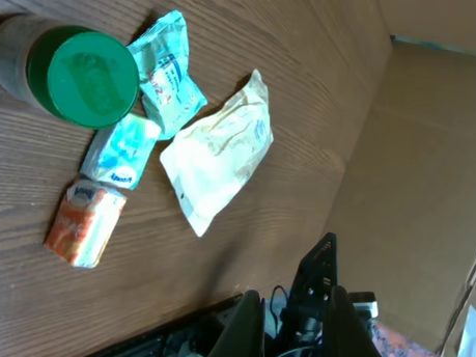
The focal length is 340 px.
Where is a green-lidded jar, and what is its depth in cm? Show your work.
Location: (61, 65)
Edge pixels: (48, 111), (78, 26)
Apparent size = √((78 − 48)² + (111 − 26)²) = 90 px
Actual size ≈ 5.8 cm
Distance from the camera = focal length × actual size / apparent size = 340 × 5.8 / 90 = 21.9 cm
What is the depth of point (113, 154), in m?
0.325
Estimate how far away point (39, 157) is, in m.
0.294
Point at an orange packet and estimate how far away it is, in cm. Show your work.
Location: (91, 203)
Edge pixels: (66, 260), (101, 185)
Apparent size = √((101 − 66)² + (260 − 185)²) = 83 px
Actual size ≈ 7.5 cm
Distance from the camera = focal length × actual size / apparent size = 340 × 7.5 / 83 = 30.7 cm
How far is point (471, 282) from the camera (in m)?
0.933
